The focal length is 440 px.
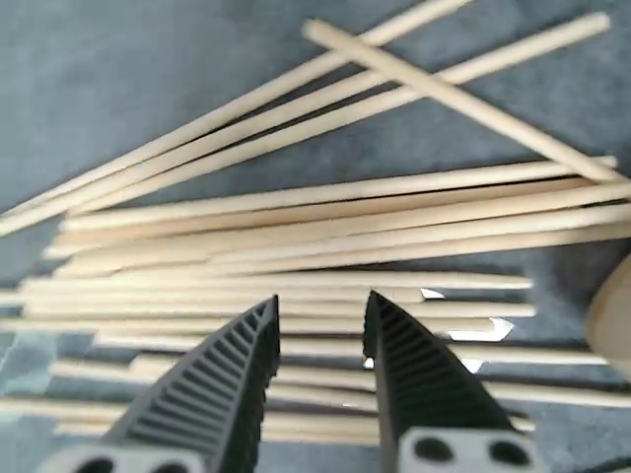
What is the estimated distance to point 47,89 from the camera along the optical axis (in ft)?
0.55

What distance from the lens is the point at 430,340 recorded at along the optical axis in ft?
0.35

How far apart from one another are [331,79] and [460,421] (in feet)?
0.39

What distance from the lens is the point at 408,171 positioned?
0.16m

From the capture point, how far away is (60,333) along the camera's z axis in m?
0.19

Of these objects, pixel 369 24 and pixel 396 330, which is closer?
pixel 396 330

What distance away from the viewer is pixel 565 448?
17.5 centimetres

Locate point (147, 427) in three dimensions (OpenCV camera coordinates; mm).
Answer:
(-30, 35, 82)

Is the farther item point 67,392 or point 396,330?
point 67,392

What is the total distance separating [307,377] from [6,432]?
145mm

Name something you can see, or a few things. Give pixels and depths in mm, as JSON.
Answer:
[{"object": "chopsticks", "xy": [315, 237], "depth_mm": 166}]

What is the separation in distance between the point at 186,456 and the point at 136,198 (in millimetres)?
121

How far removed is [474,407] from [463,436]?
0.041ft

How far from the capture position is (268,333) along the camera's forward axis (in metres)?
0.12

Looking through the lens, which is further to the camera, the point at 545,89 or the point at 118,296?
the point at 118,296

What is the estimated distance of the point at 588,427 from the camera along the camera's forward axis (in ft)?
0.56

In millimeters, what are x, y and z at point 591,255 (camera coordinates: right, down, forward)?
(98, 7, 159)

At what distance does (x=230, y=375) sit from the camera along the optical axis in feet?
0.32
